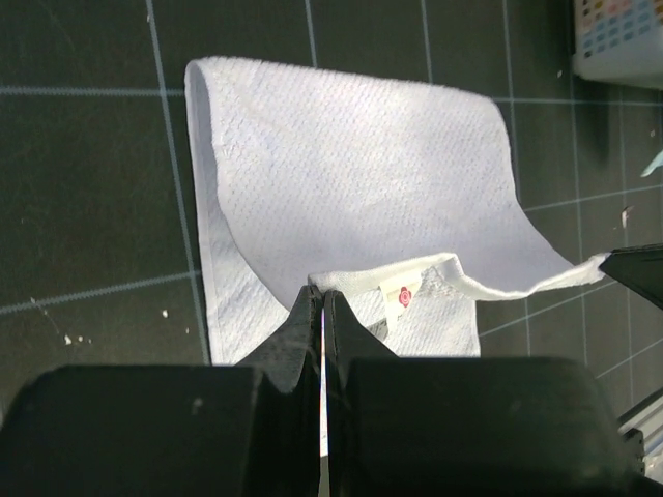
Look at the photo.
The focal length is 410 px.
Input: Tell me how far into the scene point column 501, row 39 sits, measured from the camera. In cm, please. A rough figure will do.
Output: Approximately 38 cm
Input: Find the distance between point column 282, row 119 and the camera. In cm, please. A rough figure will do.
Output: Approximately 26 cm
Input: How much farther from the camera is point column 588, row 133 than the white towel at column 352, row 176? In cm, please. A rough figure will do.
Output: Approximately 18 cm
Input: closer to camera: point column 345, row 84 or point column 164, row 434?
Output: Point column 164, row 434
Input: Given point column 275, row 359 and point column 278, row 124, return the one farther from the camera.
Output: Point column 278, row 124
